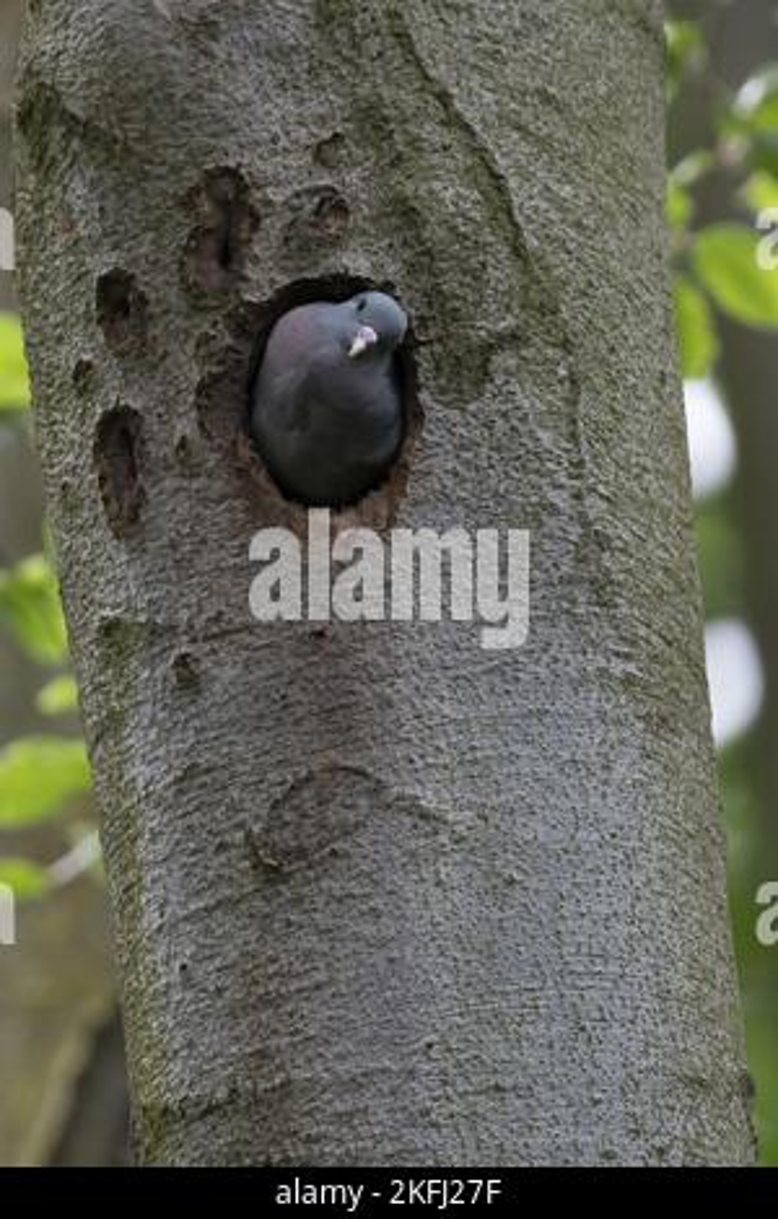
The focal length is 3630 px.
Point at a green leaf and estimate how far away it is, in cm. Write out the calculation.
Pixel: (693, 328)
Edges: (683, 276), (701, 377)
Size in pixels = √((701 - 683)² + (377 - 276)²) = 103 px
Actual size ≈ 6.3 cm
Distance from the camera = focal length × actual size / size in pixels = 3630 × 6.3 / 103 = 222.0 cm
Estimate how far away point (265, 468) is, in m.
1.432
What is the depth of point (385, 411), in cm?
143.4
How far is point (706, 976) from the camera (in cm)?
138.7
